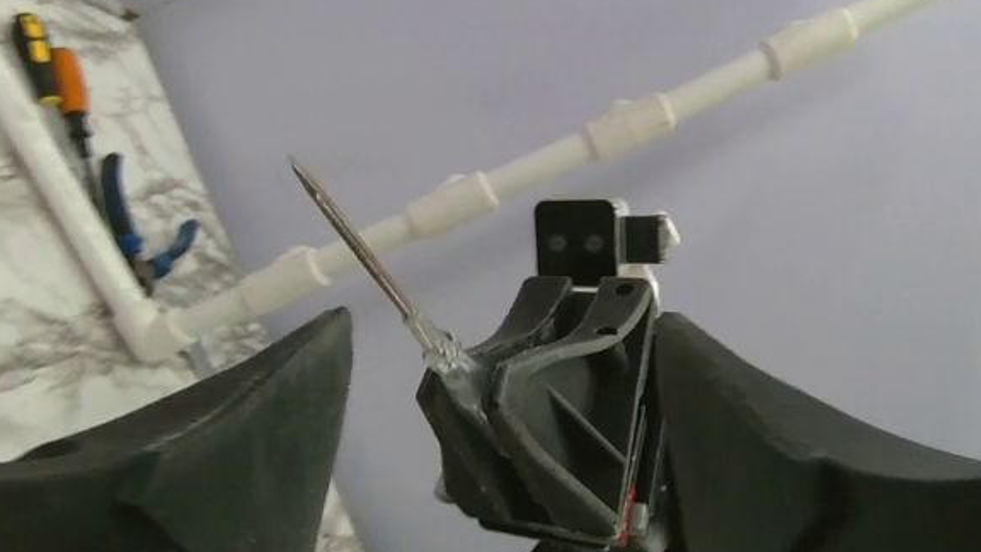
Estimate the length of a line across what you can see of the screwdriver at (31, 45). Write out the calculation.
Physical span: about 8.2 cm
Edge pixels: (21, 14), (52, 105)
Span in the image = sqrt((52 - 21)^2 + (105 - 14)^2) = 96 px
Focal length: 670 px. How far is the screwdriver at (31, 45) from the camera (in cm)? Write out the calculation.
Distance = focal length * physical span / span in the image = 670 * 8.2 / 96 = 57.2 cm
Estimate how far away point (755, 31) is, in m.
0.751
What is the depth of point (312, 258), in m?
0.525
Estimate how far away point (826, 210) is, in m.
0.737
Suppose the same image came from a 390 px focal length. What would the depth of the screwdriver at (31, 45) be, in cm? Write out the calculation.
Distance = focal length * physical span / span in the image = 390 * 8.2 / 96 = 33.3 cm
